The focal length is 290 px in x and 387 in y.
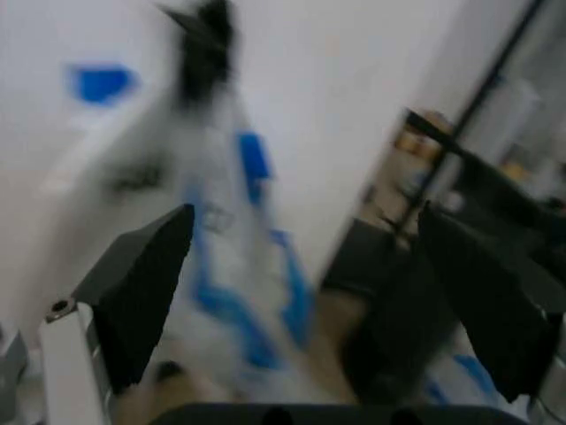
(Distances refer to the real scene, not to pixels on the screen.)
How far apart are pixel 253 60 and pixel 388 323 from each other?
2.224 feet

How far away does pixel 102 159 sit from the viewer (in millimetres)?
304

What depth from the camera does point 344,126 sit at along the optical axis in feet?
1.975

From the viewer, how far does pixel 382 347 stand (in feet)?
2.767

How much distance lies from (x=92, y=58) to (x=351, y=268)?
115.7cm

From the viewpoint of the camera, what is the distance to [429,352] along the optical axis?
31.71 inches

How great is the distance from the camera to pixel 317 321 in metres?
1.037

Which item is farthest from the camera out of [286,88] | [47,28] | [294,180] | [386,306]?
[386,306]

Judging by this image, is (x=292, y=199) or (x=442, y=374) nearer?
(x=292, y=199)

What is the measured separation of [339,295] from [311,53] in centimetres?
89.0

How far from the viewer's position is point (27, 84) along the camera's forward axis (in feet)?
0.948

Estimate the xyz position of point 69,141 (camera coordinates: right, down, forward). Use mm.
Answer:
(-250, -64, 334)

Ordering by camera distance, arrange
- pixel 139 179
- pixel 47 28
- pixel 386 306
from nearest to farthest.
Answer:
pixel 47 28 → pixel 139 179 → pixel 386 306

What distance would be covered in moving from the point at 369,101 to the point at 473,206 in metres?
0.332

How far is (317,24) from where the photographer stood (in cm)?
44.2

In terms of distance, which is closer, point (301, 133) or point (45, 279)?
point (45, 279)

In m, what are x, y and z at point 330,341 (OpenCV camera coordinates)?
(0.169, 0.336, 1.011)

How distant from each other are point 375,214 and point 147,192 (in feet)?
5.509

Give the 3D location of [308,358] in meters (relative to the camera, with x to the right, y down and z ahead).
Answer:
(0.083, 0.345, 0.915)

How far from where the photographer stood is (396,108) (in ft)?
2.210

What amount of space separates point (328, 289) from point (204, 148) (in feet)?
2.962

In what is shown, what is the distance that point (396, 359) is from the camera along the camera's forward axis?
82.6 centimetres
